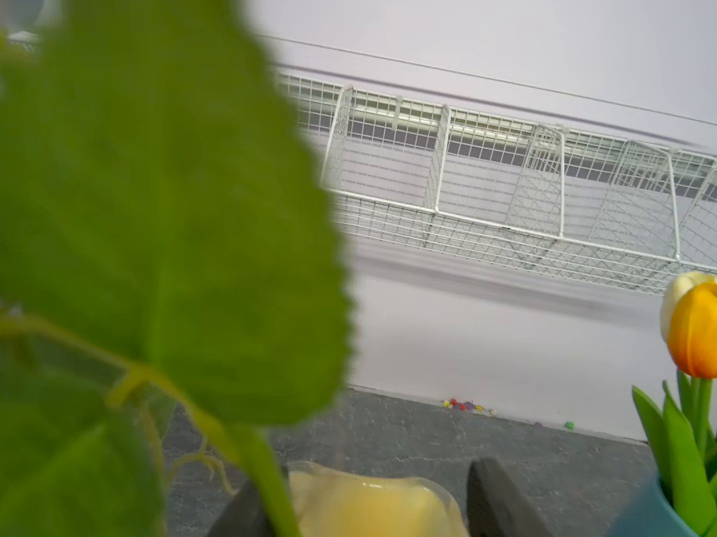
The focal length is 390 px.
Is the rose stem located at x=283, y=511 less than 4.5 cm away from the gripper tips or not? Yes
